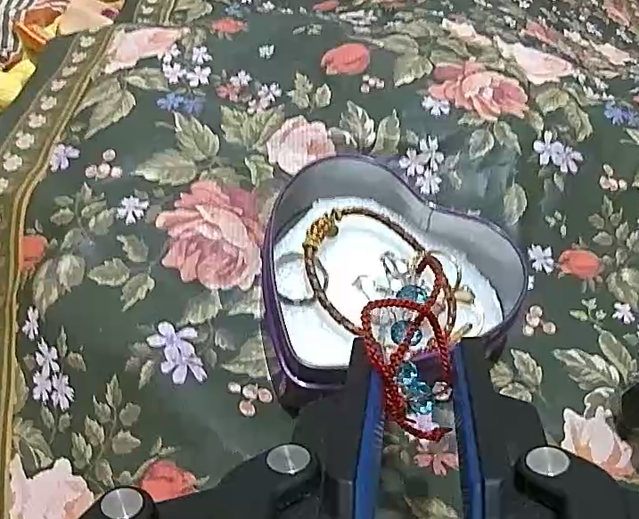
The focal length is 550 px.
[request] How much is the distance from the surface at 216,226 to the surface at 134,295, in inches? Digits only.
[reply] 1.8
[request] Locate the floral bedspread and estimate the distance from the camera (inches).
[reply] 597,144, 11.0 inches
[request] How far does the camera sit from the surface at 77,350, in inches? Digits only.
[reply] 7.8
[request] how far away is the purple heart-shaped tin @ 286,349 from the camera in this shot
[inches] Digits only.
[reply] 6.7
